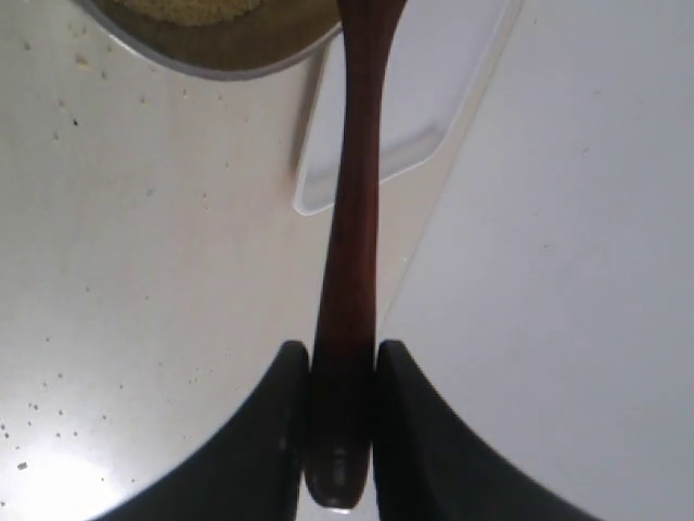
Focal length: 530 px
Tell me the distance from the camera to the white tray @ (435, 77). In centimetres, please. Return JSON. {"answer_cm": 41.0}
Is the wooden spoon @ (352, 195) farther from the camera than the steel bowl @ (227, 54)? Return JSON. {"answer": false}
Depth-wise, how much farther is the point at (638, 351) than the point at (16, 406) (centimetres)? Return JSON. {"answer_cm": 20.9}
